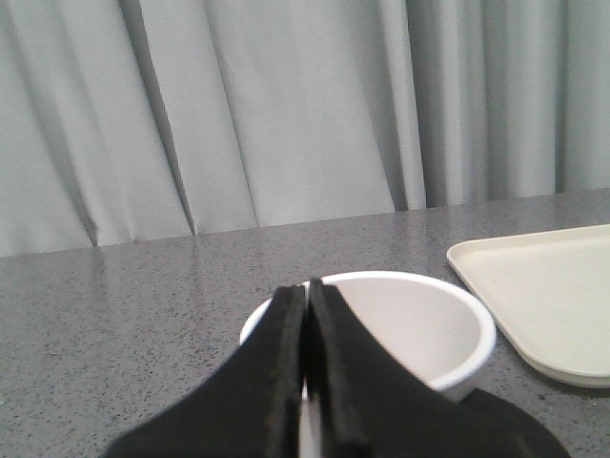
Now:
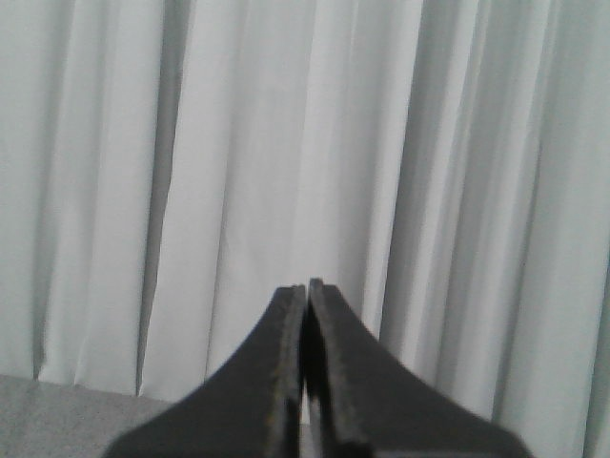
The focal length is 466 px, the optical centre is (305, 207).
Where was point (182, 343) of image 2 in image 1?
[217, 174]
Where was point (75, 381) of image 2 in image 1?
[132, 237]
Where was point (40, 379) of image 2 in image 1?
[100, 245]
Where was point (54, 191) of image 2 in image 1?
[30, 58]
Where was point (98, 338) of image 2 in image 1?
[136, 192]
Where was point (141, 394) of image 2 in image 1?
[197, 232]
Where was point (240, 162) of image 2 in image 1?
out of view
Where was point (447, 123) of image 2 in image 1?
out of view
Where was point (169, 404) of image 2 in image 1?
[225, 233]
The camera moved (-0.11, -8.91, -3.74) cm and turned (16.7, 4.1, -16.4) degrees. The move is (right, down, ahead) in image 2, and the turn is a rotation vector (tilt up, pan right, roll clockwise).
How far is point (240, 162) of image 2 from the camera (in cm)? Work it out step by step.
Match in image 1: out of view, so can't triangulate
Depth by eye: about 68.9 cm
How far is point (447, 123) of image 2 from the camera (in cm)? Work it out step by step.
Match in image 1: out of view, so can't triangulate
Depth by eye: about 68.4 cm
